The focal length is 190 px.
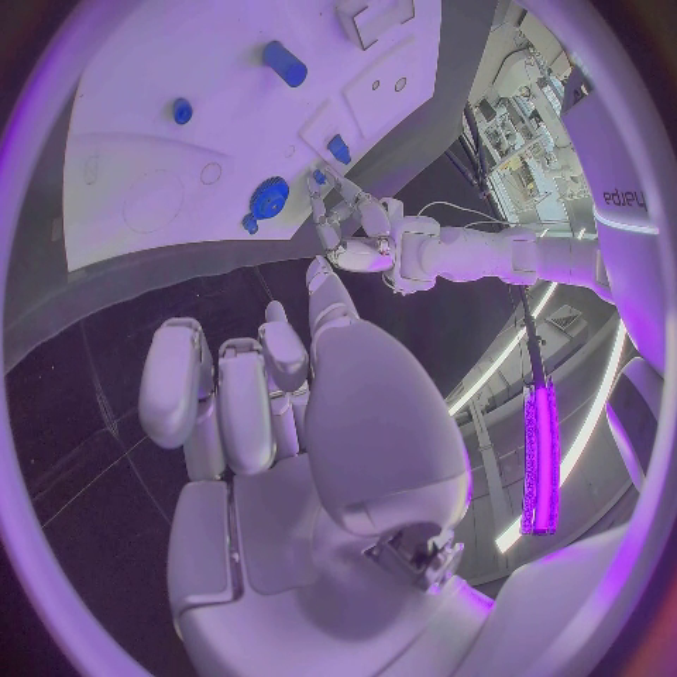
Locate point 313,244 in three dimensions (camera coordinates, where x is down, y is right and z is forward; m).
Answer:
(-0.227, -0.052, 0.551)

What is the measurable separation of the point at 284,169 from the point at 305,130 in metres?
0.06

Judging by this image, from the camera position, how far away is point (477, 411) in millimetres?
2051

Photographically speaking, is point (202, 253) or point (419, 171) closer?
point (202, 253)

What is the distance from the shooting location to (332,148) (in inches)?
8.43

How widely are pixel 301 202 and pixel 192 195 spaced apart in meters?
0.21

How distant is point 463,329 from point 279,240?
3.217 feet

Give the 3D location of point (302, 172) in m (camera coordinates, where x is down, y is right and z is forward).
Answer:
(-0.203, -0.044, 0.249)

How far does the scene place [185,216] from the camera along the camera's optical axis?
165mm

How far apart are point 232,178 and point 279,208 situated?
91mm

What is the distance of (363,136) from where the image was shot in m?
0.24

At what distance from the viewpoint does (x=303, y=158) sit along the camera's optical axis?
8.79 inches

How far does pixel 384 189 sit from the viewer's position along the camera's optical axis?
0.52 meters

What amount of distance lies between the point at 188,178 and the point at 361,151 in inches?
11.30

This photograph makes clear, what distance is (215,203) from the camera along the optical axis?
0.19 meters

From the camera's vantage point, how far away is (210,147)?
12.2 centimetres

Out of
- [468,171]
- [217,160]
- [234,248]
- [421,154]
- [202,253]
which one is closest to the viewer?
[217,160]

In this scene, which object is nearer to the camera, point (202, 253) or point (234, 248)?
point (202, 253)

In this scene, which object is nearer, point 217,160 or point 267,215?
point 217,160

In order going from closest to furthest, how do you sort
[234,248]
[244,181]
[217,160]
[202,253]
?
[217,160] < [244,181] < [202,253] < [234,248]

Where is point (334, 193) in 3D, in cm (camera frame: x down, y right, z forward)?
(-25.0, 0.9, 36.9)

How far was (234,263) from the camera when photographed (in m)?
0.33

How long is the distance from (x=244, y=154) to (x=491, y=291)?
1.23 metres
